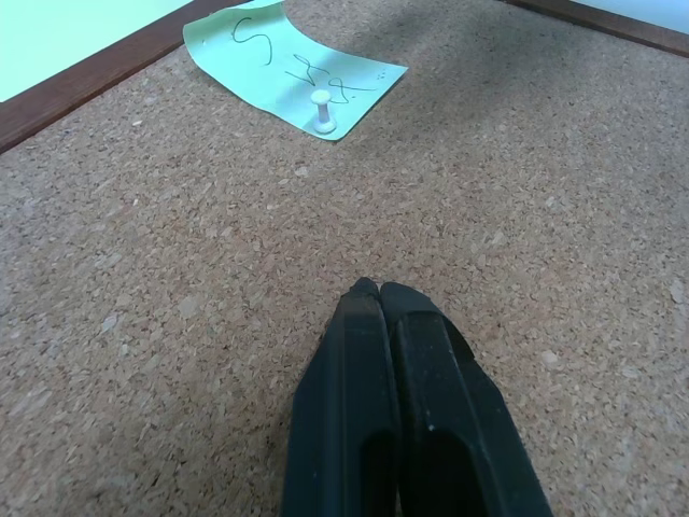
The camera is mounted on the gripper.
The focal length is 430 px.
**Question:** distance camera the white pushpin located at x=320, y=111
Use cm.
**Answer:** 14.0

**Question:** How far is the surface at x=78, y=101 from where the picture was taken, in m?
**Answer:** 0.141

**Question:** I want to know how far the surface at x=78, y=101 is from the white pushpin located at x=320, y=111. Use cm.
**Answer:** 8.2

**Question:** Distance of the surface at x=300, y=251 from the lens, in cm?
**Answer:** 11.3

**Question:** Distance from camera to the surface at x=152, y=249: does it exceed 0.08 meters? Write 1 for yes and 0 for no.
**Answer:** 1

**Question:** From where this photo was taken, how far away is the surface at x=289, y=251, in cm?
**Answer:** 11.3

